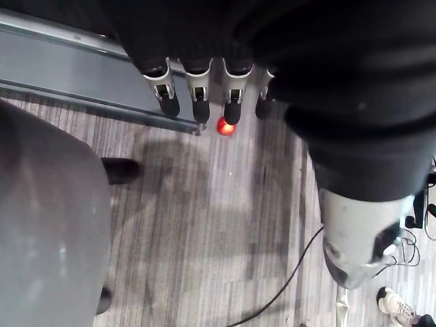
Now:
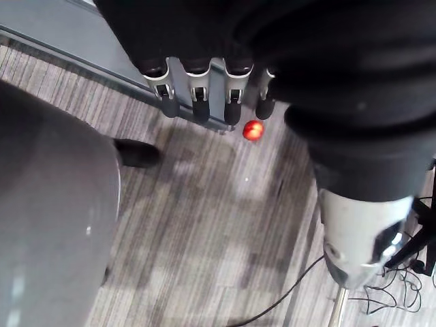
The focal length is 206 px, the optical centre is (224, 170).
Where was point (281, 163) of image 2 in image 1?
[260, 152]
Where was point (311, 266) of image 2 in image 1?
[309, 243]
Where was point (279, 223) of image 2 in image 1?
[270, 209]
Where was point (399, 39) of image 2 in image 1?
on the gripper
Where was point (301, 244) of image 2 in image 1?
[295, 224]
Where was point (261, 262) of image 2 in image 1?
[262, 250]
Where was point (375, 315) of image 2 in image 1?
[380, 277]
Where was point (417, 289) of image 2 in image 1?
[413, 243]
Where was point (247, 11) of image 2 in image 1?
on the gripper
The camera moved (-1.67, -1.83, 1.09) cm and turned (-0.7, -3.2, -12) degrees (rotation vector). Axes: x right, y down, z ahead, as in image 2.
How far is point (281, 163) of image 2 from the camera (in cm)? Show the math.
Same point in image 1: (260, 152)
Lens distortion: small
Without the rotation = (260, 152) rotated by (0.7, 3.2, 12) degrees = (275, 158)
Shift in x = 275 - 281 = -6 px, too small to triangulate
Depth by eye ≈ 68.4 cm
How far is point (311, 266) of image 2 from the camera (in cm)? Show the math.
Same point in image 1: (309, 243)
Lens distortion: small
Without the rotation = (309, 243) rotated by (0.7, 3.2, 12) degrees = (305, 259)
Shift in y = 259 - 266 = -7 px, too small to triangulate
Depth by eye ≈ 76.7 cm
